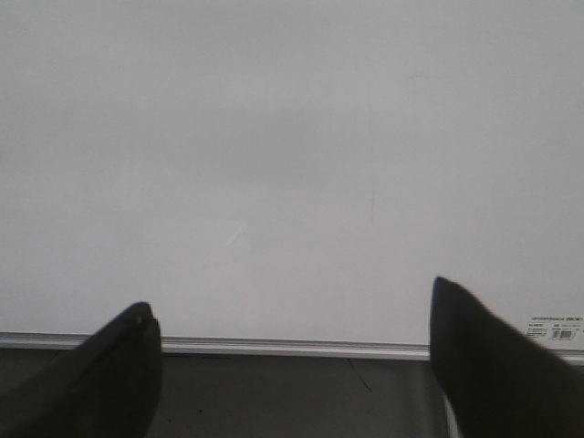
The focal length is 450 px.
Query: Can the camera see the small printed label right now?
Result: yes
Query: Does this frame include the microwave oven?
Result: no
